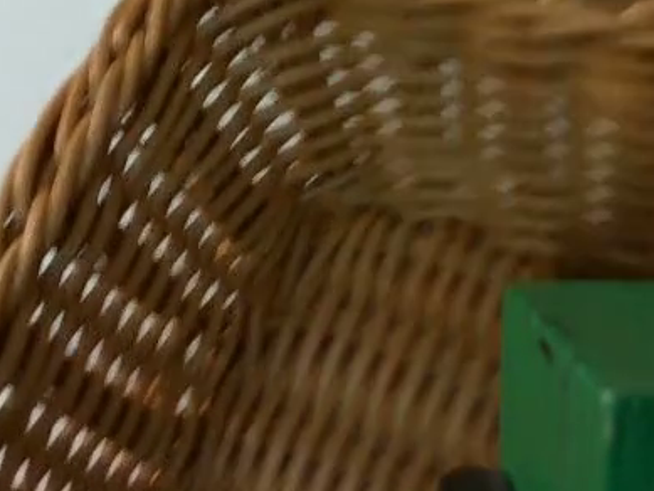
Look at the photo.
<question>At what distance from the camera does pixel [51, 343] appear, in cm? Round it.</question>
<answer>18</answer>
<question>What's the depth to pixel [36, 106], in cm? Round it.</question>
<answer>27</answer>
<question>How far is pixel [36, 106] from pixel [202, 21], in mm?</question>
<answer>96</answer>
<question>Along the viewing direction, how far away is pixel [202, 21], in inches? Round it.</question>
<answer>8</answer>
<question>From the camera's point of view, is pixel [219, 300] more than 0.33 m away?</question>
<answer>no</answer>
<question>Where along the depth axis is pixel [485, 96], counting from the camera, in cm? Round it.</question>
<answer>20</answer>
